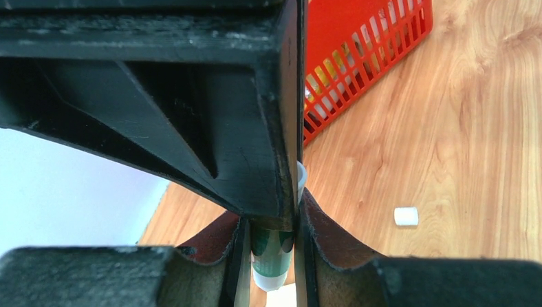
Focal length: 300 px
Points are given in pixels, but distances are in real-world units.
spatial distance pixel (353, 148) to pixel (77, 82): 395 millimeters
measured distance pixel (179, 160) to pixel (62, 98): 31 millimeters
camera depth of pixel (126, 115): 72 millimeters
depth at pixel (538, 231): 260 millimeters
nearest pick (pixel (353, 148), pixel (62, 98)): Pixel (62, 98)
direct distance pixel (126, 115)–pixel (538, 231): 344 millimeters
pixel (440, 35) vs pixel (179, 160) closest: Pixel (179, 160)
